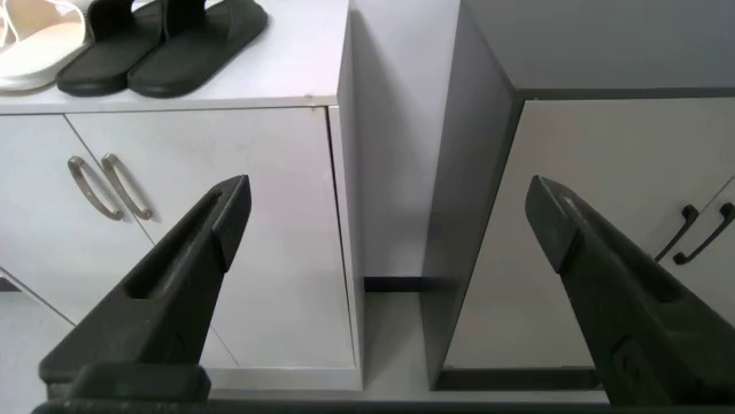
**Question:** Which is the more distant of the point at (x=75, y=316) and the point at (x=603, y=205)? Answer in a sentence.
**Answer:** Of the point at (x=75, y=316) and the point at (x=603, y=205), the more distant from the viewpoint is the point at (x=75, y=316).

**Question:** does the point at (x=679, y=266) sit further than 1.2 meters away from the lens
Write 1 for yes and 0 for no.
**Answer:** 0

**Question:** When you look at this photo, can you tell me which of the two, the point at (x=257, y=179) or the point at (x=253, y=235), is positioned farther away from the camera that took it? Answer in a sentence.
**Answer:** Checking the point at (x=257, y=179) against the point at (x=253, y=235), the farther from the camera turns out to be the point at (x=253, y=235).

